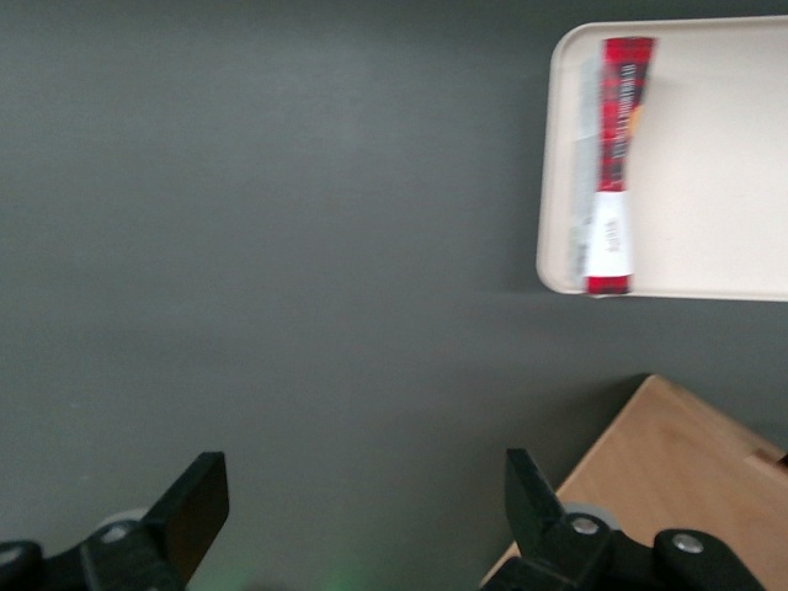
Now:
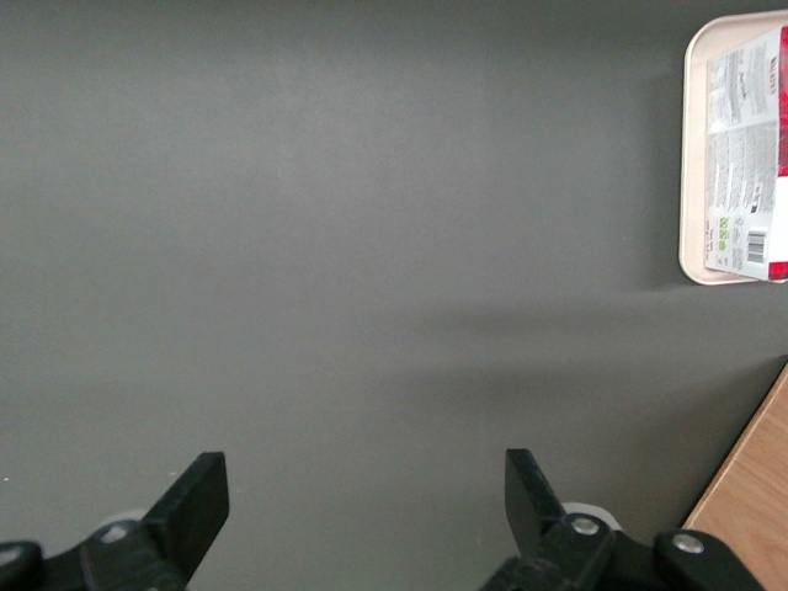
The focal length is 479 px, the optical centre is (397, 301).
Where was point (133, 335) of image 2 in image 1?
[42, 277]
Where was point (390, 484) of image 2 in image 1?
[259, 443]
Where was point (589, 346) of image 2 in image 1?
[446, 339]
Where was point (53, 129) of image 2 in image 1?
out of view
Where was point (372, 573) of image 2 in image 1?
[241, 521]
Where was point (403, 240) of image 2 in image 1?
[276, 217]
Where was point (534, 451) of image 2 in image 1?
[391, 432]
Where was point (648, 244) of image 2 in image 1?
[509, 245]
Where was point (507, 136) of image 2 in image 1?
[377, 125]
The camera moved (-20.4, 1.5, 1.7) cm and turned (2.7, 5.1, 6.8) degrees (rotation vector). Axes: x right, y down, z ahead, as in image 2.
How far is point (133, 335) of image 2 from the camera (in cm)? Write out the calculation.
Match in image 1: (42, 277)
Lens distortion: small
Without the rotation = (42, 277) rotated by (-2.7, -5.1, -6.8) degrees = (-28, 347)
Shift in x = -28 - 133 = -161 px
Pixels from centre = -28 - 397 = -425 px
Depth = (focal length * move right - pixels from centre * move ahead) / shift = (479 * (-20.4) - (-425) * 1.7) / (-161) = (-9771.6 - (-722.5)) / (-161) = -9049.1 / (-161) = 56.2 cm
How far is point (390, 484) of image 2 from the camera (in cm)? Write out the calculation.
Match in image 1: (259, 443)
Lens distortion: small
Without the rotation = (259, 443) rotated by (-2.7, -5.1, -6.8) degrees = (229, 491)
Shift in x = 229 - 390 = -161 px
Pixels from centre = 229 - 397 = -168 px
Depth = (focal length * move right - pixels from centre * move ahead) / shift = (479 * (-20.4) - (-168) * 1.7) / (-161) = (-9771.6 - (-285.6)) / (-161) = -9486 / (-161) = 58.9 cm
